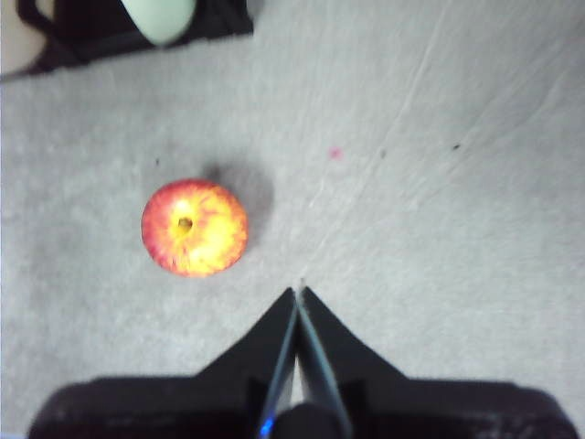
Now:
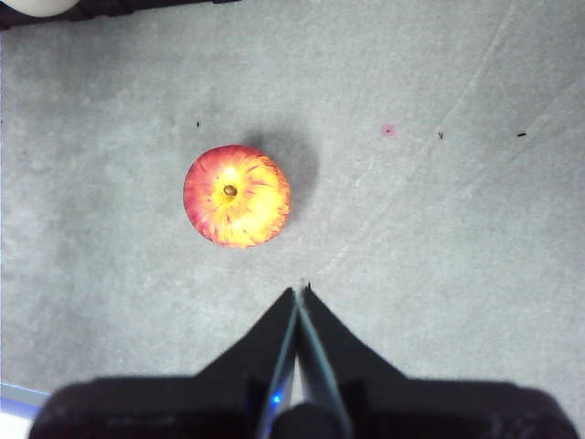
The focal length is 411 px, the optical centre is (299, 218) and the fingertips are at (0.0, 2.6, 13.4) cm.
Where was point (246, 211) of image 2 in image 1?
[201, 241]
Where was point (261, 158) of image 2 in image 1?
[214, 189]
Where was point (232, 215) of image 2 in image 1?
[188, 246]
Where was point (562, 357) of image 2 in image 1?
[519, 355]
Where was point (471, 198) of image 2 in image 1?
[416, 209]
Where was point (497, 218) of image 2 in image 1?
[443, 226]
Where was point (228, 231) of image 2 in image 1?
[185, 262]
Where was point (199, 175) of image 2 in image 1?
[155, 210]
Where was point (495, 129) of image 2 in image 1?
[432, 144]
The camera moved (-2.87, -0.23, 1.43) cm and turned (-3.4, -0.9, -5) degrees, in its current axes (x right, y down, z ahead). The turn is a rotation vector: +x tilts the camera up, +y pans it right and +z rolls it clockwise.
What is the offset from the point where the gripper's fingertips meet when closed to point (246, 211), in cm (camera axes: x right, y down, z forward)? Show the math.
Same point in image 1: (201, 241)
Lens distortion: small
Corrected for the turn = (201, 241) rotated by (3.4, 0.9, 5) degrees = (207, 208)
Parallax in x = 207 − 246 = -39 px
Pixels from centre = 207 − 299 = -92 px
Depth = (focal length × move right − pixels from centre × move ahead) / parallax = (411 × (-2.87) − (-92) × 1.43) / (-39) = (-1179.57 − (-131.56)) / (-39) = -1048.01 / (-39) = 26.9 cm
Right of the camera = (x − centre x) × depth / focal length = (246 − 299) × 26.9 / 411 = -3.5 cm
Down from the camera = (y − centre y) × depth / focal length = (211 − 218) × 26.9 / 411 = -0.5 cm
From the fingertips = (right, down, depth) − fingertips = (-3.5, -0.5, 26.9) − (0.0, 2.6, 13.4) = (-3.5, -3.1, 13.5) cm
Between the fingers? no
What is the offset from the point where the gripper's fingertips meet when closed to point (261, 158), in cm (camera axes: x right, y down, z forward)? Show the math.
Same point in image 1: (214, 189)
Lens distortion: small
Corrected for the turn = (214, 189) rotated by (3.4, 0.9, 5) degrees = (224, 157)
Parallax in x = 224 − 261 = -37 px
Pixels from centre = 224 − 299 = -75 px
Depth = (focal length × move right − pixels from centre × move ahead) / parallax = (411 × (-2.87) − (-75) × 1.43) / (-37) = (-1179.57 − (-107.25)) / (-37) = -1072.32 / (-37) = 29.0 cm
Right of the camera = (x − centre x) × depth / focal length = (261 − 299) × 29.0 / 411 = -2.7 cm
Down from the camera = (y − centre y) × depth / focal length = (158 − 218) × 29.0 / 411 = -4.2 cm
From the fingertips = (right, down, depth) − fingertips = (-2.7, -4.2, 29.0) − (0.0, 2.6, 13.4) = (-2.7, -6.8, 15.6) cm
Between the fingers? no
